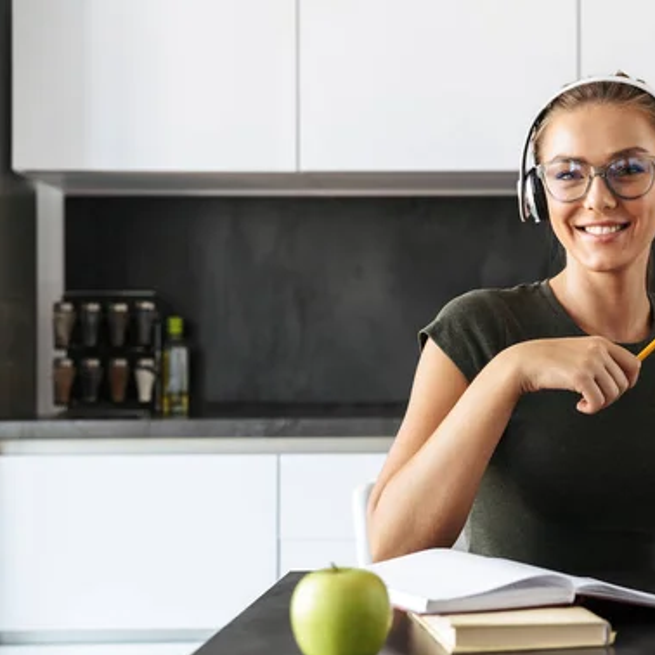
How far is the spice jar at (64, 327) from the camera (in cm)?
334.8
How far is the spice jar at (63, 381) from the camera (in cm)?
332.8
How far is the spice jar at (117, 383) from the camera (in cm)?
335.7
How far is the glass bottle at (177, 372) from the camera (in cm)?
343.2
